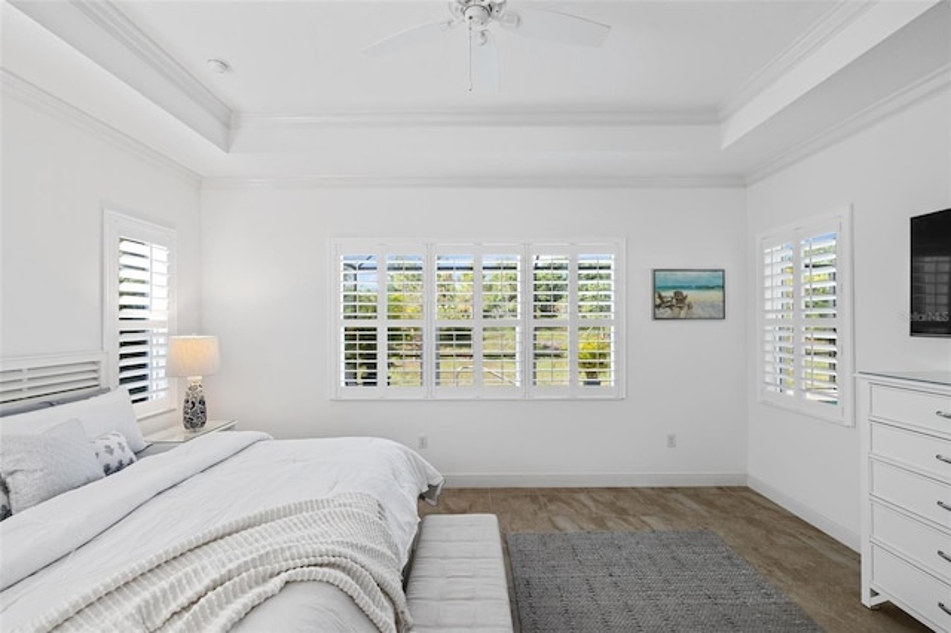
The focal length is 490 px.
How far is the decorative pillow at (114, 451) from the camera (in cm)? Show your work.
Opposite edges: (106, 433), (122, 469)
Actual size ≈ 19.7 cm
Apparent size = √((122 − 106)² + (469 − 433)²) = 39 px
Depth = focal length × actual size / apparent size = 490 × 19.7 / 39 = 247.5 cm
